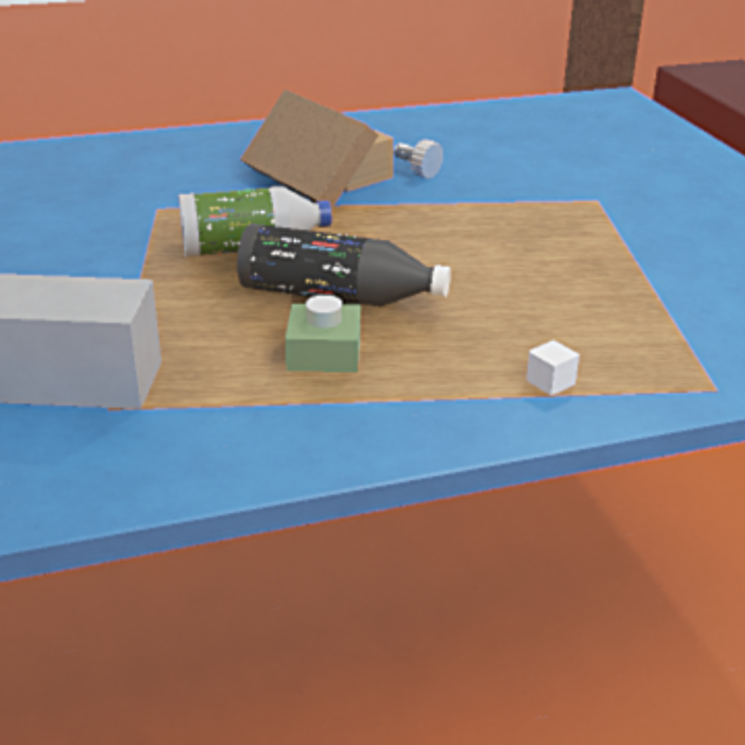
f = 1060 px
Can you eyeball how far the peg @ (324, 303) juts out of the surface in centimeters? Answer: 1.7 centimetres
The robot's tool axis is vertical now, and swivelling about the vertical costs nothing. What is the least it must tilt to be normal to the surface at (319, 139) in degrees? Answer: 47 deg
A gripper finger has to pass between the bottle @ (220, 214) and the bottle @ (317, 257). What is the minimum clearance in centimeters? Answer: 2.6 centimetres
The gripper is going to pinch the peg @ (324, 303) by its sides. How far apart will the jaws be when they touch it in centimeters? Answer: 3.3 centimetres
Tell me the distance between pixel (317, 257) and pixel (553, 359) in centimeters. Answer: 26.8 centimetres
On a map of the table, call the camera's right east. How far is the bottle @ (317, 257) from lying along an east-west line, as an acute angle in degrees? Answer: 15 deg
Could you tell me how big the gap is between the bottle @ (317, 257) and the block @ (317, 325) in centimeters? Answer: 4.0 centimetres
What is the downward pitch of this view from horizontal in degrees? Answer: 32 deg
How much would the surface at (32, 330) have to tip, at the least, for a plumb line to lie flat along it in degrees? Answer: 2 deg
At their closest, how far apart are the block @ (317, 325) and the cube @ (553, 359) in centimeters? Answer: 15.8 centimetres
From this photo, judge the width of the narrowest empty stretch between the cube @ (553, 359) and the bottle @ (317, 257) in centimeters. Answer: 13.5 centimetres
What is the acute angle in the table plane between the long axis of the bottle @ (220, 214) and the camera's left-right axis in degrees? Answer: 13 deg
